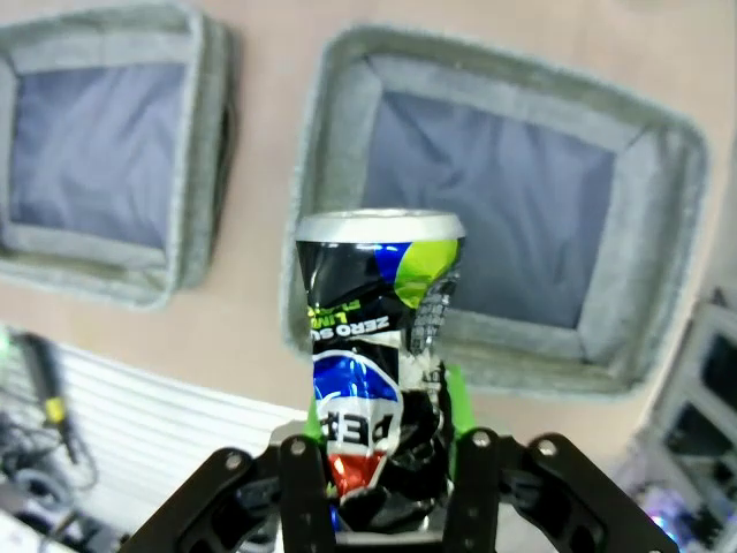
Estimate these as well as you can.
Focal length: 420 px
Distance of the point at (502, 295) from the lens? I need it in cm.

About 33.6 cm

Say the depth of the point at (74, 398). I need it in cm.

About 56.8 cm

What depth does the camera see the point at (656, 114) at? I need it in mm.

About 231 mm

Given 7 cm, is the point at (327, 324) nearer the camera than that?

No

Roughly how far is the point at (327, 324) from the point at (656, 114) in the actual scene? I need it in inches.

About 11.2 in

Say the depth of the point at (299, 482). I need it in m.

About 0.094 m

